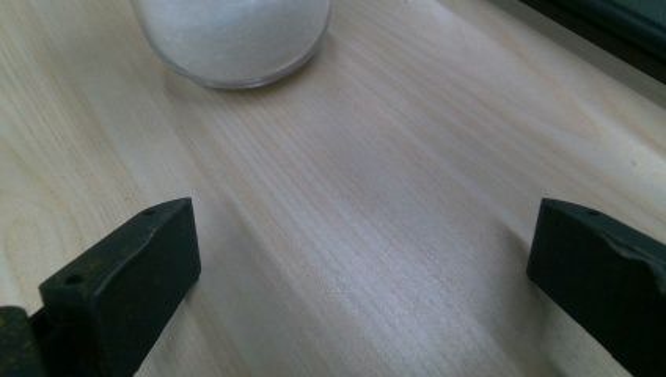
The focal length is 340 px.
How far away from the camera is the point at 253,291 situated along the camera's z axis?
0.414ft

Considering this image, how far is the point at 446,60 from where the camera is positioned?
0.177 m

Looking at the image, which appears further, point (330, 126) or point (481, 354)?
point (330, 126)

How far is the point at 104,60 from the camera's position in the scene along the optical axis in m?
0.180

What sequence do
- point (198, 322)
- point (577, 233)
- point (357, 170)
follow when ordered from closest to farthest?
1. point (577, 233)
2. point (198, 322)
3. point (357, 170)

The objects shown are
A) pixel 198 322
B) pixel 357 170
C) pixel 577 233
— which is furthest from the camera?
pixel 357 170

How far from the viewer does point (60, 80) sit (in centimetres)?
17.3

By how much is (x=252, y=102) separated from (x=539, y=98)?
0.142m

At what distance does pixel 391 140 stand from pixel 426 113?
24 mm

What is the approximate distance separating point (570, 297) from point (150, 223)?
10.2cm

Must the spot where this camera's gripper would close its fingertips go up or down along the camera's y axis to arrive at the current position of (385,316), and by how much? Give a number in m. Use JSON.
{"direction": "down", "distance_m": 0.039}

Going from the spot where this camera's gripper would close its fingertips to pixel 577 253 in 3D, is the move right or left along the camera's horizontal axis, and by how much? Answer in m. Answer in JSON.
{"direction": "right", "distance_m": 0.049}

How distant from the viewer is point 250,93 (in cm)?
16.9

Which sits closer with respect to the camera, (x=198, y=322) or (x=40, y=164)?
(x=198, y=322)

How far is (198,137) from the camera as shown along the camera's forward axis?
0.517 feet

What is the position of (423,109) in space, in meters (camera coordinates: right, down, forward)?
(0.044, -0.038, 0.165)

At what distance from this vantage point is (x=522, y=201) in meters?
0.143

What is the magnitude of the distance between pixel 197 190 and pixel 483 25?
0.177m

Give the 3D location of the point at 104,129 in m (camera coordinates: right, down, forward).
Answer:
(-0.107, -0.028, 0.160)

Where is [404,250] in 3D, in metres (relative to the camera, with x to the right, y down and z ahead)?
(0.028, 0.024, 0.133)

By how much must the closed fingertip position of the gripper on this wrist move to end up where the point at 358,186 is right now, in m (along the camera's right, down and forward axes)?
(0.002, -0.007, 0.034)

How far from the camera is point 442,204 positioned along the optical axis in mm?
142

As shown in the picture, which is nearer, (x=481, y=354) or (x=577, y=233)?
(x=577, y=233)

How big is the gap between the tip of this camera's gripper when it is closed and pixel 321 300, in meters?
0.039

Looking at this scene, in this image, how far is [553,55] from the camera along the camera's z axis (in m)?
0.181

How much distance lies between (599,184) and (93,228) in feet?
0.699

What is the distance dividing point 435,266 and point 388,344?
34 millimetres
